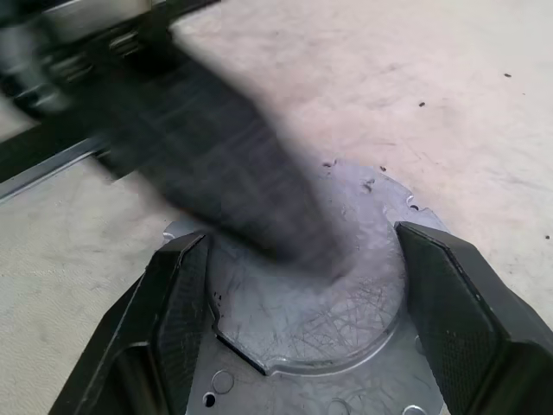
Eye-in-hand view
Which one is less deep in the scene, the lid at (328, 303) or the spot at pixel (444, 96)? the lid at (328, 303)
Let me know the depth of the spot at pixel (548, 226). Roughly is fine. 141 mm
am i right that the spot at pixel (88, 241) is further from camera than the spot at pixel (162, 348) yes
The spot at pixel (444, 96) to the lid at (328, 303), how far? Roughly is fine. 159 mm
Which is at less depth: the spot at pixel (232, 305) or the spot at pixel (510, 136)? the spot at pixel (232, 305)
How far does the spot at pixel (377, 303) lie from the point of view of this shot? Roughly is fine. 93 mm
